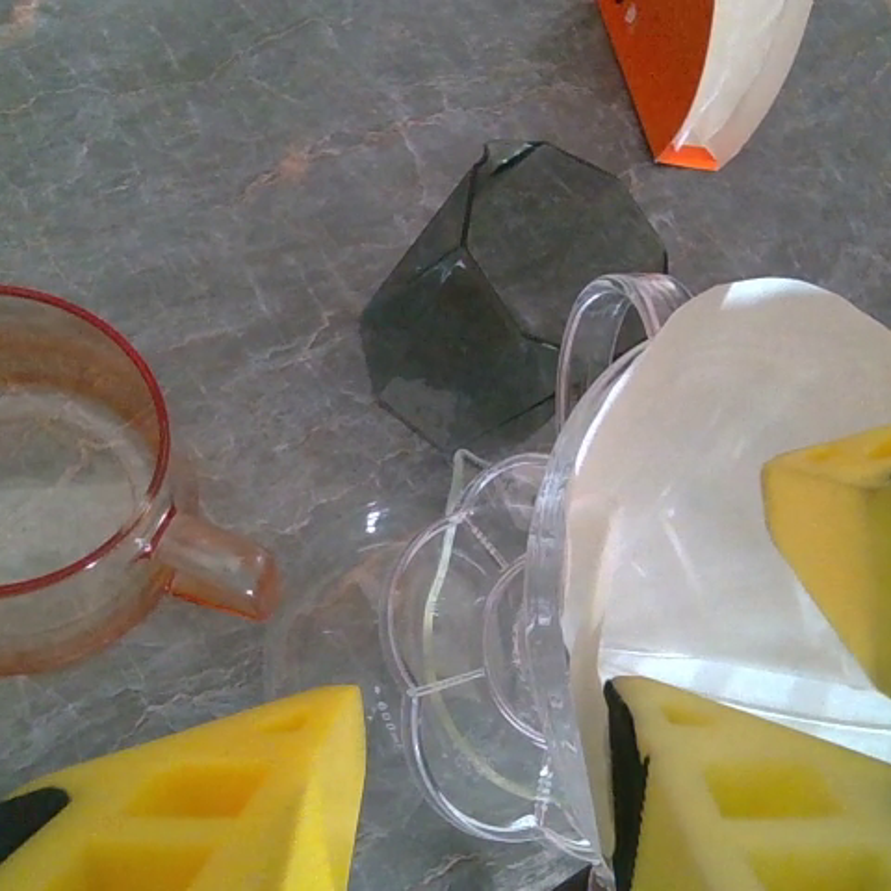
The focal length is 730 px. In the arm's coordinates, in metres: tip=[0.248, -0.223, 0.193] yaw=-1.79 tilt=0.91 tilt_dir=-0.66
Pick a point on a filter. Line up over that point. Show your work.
Filter: at (726, 483)
Spot straight below the gripper: (234, 712)
Offset right in the picture ~ 0.059 m
Offset up in the picture ~ 0.041 m
Picture right, in the arm's axes = (cos(yaw), sin(yaw)) = (cos(-1.79), sin(-1.79)) = (-0.217, -0.976)
Picture up, in the arm's axes = (-sin(yaw), cos(yaw)) = (0.976, -0.217)
Move = offset right * picture right + offset up * picture up = 0.059 * (-0.217, -0.976) + 0.041 * (0.976, -0.217) = (0.027, -0.066) m
New position = tip + move = (0.248, -0.223) + (0.027, -0.066) = (0.275, -0.289) m
Length of the move = sqrt(0.027**2 + (-0.066)**2) = 0.071 m
Lined up to begin with (within 0.02 m)? 0.071 >= 0.02, so no
